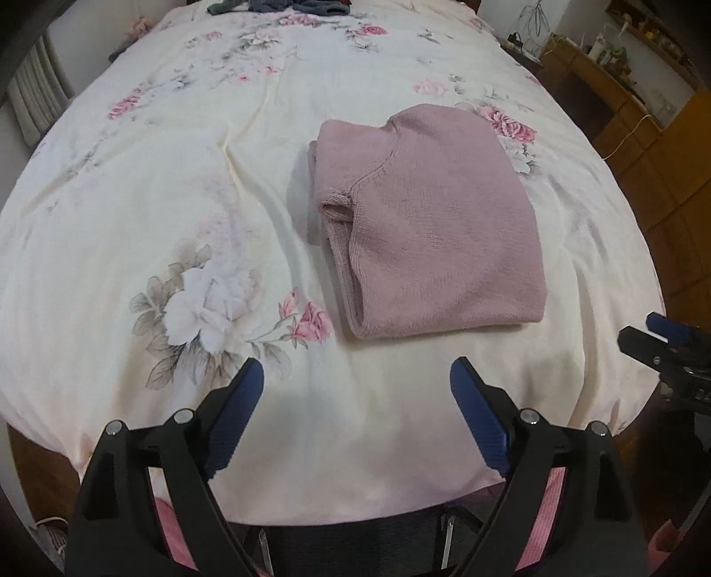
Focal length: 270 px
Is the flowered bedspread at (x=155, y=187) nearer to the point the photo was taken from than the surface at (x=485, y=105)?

yes

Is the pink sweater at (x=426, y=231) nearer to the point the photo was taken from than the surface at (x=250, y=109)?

yes

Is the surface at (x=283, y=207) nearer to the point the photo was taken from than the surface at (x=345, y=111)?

yes

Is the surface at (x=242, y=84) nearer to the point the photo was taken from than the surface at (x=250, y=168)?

no

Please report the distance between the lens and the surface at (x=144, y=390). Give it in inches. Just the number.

7.6

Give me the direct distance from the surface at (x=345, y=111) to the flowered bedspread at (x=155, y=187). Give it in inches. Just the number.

12.4

